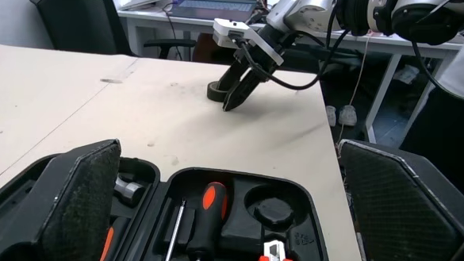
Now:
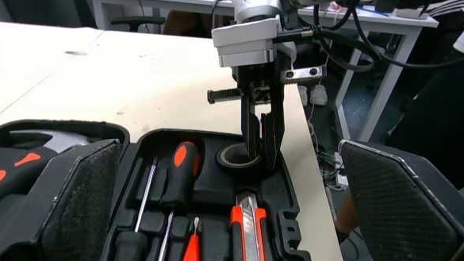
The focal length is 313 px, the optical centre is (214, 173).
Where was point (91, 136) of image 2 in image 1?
[123, 172]
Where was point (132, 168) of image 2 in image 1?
[161, 210]
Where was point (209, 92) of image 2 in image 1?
moved
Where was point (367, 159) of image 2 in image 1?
on the gripper
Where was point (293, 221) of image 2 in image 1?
out of view
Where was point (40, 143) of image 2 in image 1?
hidden
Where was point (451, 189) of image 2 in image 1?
on the gripper
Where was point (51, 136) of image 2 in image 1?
hidden
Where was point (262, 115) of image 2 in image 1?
moved
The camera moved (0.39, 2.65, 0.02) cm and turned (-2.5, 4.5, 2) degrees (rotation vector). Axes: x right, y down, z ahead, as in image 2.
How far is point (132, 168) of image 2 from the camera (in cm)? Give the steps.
Same point in image 1: (161, 210)
Lens distortion: small
Corrected for the turn = (161, 210) rotated by (2.5, -4.5, -2) degrees = (137, 199)
Parallax in y = 199 - 168 = 31 px
Pixels from centre = 199 - 173 = 26 px
Depth = (focal length × move down - pixels from centre × move ahead) / parallax = (313 × 2.65 - 26 × 0.02) / 31 = (829.45 - 0.52) / 31 = 828.93 / 31 = 26.7 cm
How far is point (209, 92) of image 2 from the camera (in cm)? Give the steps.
Same point in image 1: it moved, so can't triangulate
Estimated depth ≈ 30.1 cm
